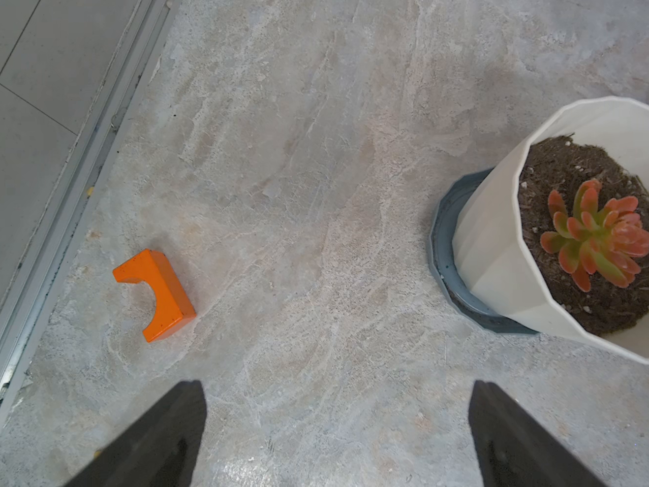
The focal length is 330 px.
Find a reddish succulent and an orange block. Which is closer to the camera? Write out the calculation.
Reddish succulent: at (596, 239), depth ≈ 20.5 cm
Orange block: at (146, 268), depth ≈ 25.3 cm
Compare the depths: 20.5 < 25.3
Closer to the camera: reddish succulent
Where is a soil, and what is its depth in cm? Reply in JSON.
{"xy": [609, 309], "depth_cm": 21.0}
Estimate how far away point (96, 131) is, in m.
0.326
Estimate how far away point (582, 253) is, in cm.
20.7
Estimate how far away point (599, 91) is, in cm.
34.8
